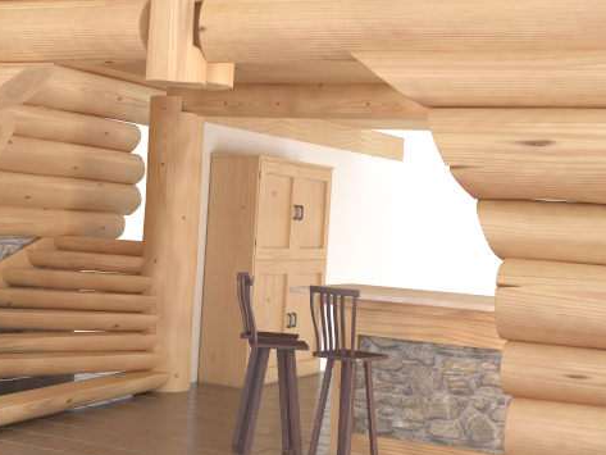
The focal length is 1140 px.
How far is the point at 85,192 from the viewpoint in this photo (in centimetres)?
1193

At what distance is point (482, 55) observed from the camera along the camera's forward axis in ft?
21.0

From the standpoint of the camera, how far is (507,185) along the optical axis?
6263 millimetres

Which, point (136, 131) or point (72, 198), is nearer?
point (72, 198)

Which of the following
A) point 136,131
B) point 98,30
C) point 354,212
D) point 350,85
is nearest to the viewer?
point 98,30

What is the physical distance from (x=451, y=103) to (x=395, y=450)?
9.61 ft

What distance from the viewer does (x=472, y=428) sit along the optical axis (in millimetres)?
8094

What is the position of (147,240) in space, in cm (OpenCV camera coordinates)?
(-153, 13, 1120)

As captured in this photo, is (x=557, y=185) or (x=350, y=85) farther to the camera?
(x=350, y=85)

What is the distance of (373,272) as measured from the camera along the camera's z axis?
16176 millimetres

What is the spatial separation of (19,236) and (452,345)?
502 cm

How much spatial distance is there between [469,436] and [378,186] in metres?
8.31

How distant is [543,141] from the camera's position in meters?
6.12

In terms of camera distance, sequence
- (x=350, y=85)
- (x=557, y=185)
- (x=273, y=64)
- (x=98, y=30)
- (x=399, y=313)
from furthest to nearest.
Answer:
(x=350, y=85), (x=273, y=64), (x=399, y=313), (x=98, y=30), (x=557, y=185)

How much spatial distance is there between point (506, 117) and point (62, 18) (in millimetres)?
3157

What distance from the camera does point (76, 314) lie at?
10655 millimetres

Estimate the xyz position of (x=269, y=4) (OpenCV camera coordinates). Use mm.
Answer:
(-205, -1366, 6950)

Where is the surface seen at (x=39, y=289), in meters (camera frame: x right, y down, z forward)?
(-2.59, 0.60, 11.07)

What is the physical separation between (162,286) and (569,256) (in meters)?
5.68

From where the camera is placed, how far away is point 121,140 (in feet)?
41.1

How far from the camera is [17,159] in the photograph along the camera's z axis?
11.0 meters

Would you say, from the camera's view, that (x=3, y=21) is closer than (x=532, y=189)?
No

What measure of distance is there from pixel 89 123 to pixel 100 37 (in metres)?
4.57
